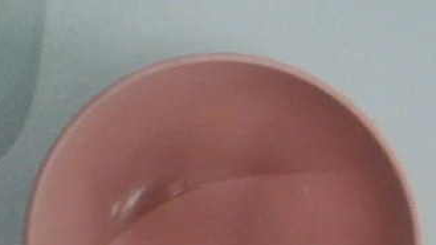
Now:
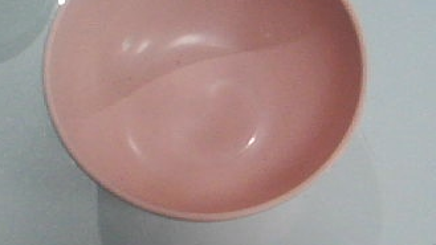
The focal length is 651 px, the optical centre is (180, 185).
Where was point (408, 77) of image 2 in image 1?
out of view
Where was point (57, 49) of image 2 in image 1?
[37, 217]
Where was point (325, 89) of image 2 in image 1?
[356, 241]
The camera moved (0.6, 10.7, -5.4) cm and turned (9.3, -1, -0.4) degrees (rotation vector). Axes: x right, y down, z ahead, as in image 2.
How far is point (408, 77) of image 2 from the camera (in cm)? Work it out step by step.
Match in image 1: out of view, so can't triangulate
Depth by eye ≈ 33.2 cm
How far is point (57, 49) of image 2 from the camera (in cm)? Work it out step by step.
Match in image 1: (37, 217)
Lens distortion: small
Without the rotation = (37, 217) rotated by (-9.3, 1, 0.4) degrees = (45, 323)
Parallax in y = 323 - 49 = 274 px
Pixels from centre = 323 - 185 = 138 px
Depth = (focal length * move down - pixels from centre * move ahead) / parallax = (651 * 10.7 - 138 * (-5.4)) / 274 = (6965.7 - (-745.2)) / 274 = 7710.9 / 274 = 28.1 cm
